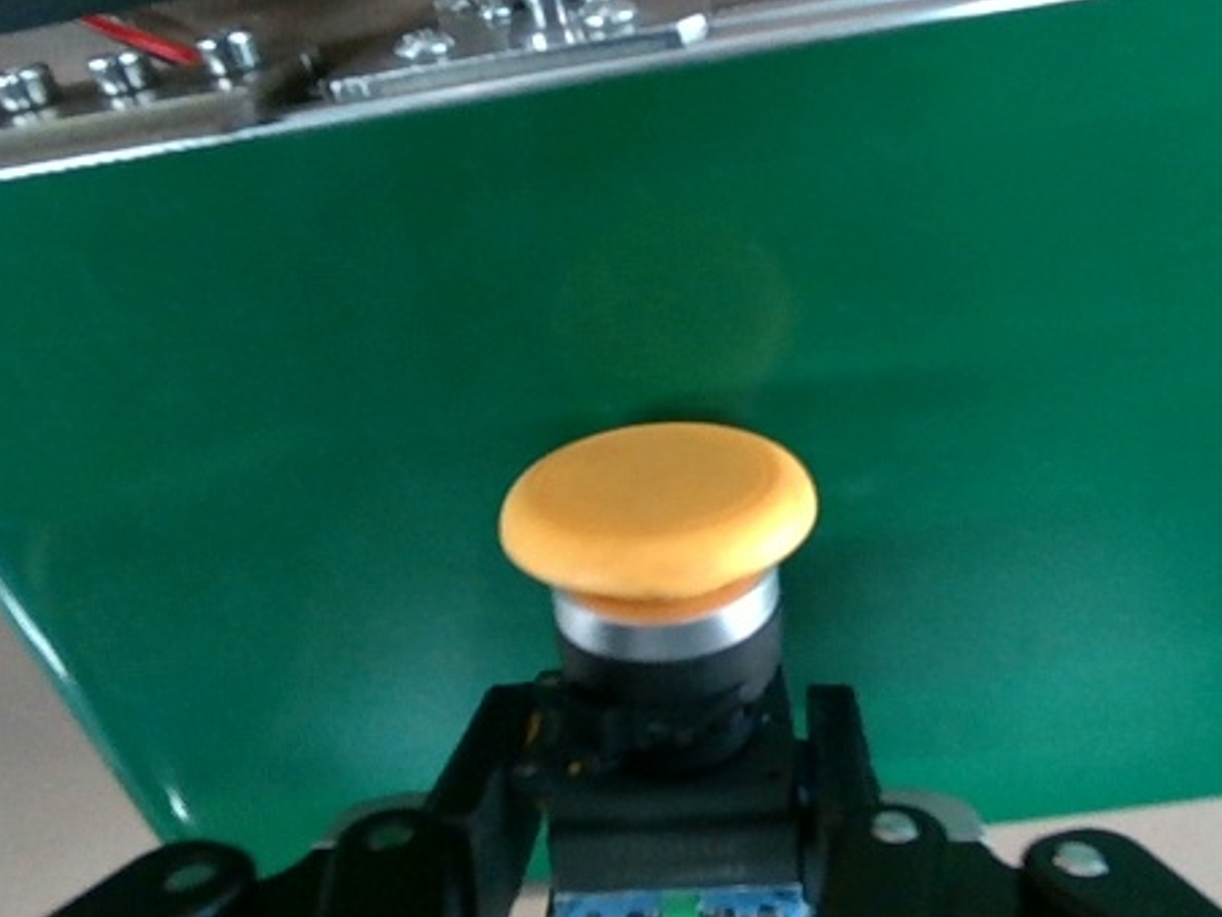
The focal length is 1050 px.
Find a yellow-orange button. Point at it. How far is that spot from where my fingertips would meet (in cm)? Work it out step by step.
Where the fingertips would meet: pixel (672, 743), depth ~ 16.4 cm
Yellow-orange button: pixel (666, 512), depth ~ 13.3 cm
Ahead = object depth - fingertip depth = 13.3 - 16.4 = -3.1 cm
Right of the fingertips ~ 0.1 cm
Down from the fingertips ~ -4.1 cm
Straight-line distance = sqrt(ahead**2 + right**2 + down**2) = sqrt((-3.1)**2 + 0.1**2 + (-4.1)**2) = 5.1 cm
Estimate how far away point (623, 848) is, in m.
0.132
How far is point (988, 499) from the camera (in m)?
0.156
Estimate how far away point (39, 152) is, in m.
0.133
